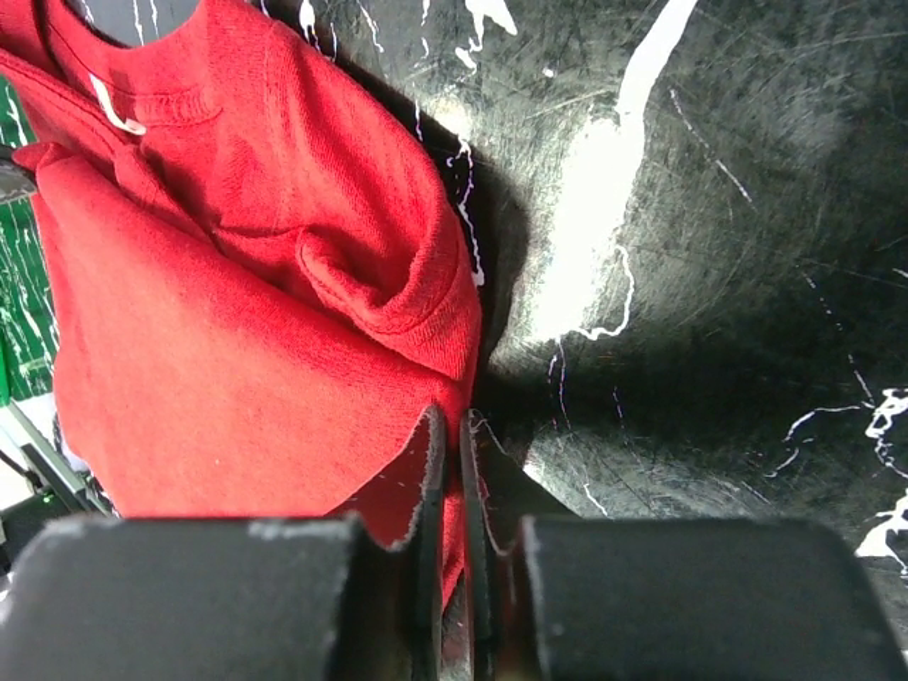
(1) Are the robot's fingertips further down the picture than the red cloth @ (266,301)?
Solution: Yes.
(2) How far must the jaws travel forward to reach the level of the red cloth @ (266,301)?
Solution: 3.7 centimeters in the pointing direction.
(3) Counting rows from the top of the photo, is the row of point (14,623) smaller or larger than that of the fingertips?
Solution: The row number is larger for point (14,623).
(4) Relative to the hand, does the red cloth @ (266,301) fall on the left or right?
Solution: Left, as far as I can tell.
